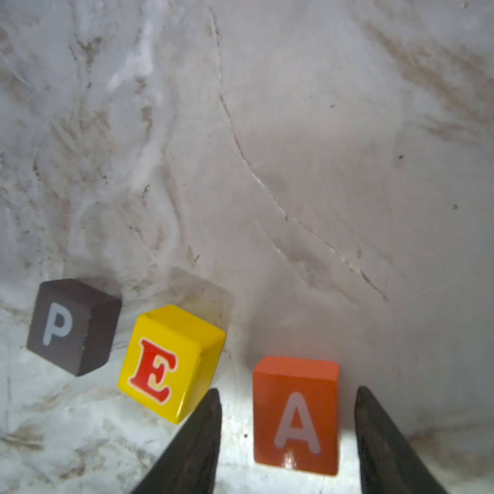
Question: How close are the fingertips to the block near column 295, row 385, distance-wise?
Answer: 0.7 centimetres

